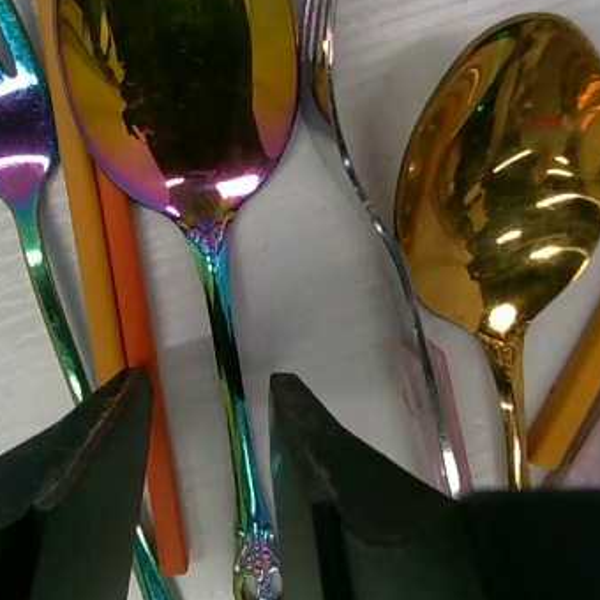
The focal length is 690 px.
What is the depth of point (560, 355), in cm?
15.2
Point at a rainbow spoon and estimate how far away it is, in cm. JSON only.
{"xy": [180, 30], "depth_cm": 11.2}
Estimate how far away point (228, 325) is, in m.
0.147
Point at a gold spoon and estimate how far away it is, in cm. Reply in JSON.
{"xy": [510, 172], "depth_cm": 11.8}
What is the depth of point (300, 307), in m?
0.149
